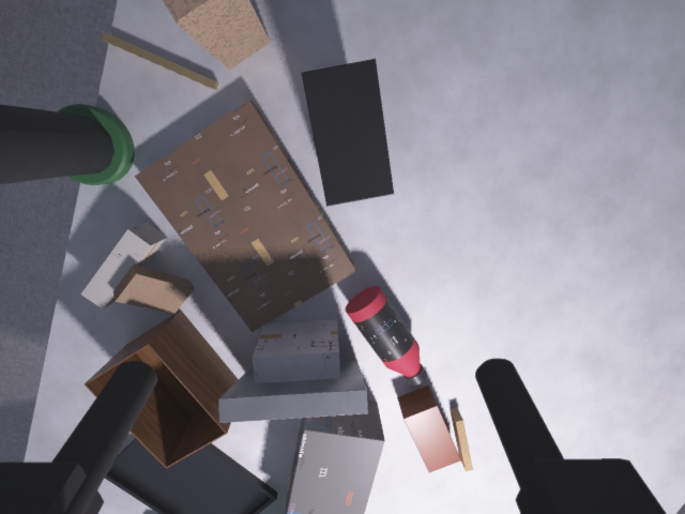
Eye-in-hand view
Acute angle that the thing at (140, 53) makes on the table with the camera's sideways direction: 23 degrees
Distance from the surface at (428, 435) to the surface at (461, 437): 2.5 in
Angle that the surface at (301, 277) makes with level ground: 0 degrees
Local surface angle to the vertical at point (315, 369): 90 degrees
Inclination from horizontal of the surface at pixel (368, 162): 0 degrees
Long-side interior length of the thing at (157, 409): 5.6 in
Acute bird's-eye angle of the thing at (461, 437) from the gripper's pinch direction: 76 degrees
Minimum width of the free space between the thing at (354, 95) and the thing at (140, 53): 4.4 in
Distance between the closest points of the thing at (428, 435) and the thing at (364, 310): 1.5 in
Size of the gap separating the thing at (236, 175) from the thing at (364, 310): 1.4 in
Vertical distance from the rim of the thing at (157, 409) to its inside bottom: 3.6 in
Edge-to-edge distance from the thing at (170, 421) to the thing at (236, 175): 2.8 in
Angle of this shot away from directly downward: 16 degrees
